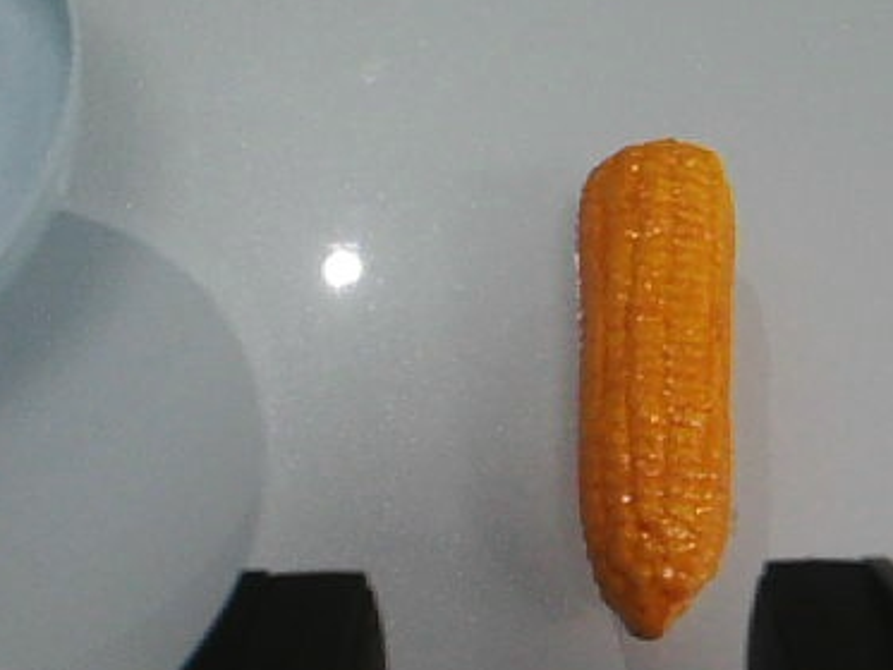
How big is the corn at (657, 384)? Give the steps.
Real size ≈ 13.2 cm
Opposite edges: (657, 142), (657, 635)
Size in pixels = 635 - 142 = 493 px
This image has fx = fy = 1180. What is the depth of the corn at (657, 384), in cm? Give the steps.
Depth = focal length · real size / size in pixels = 1180 · 13.2 / 493 = 31.6 cm
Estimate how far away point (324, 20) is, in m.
0.41
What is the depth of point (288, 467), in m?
0.33
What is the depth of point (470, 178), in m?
0.38
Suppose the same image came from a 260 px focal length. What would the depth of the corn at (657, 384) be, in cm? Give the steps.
Depth = focal length · real size / size in pixels = 260 · 13.2 / 493 = 7.0 cm
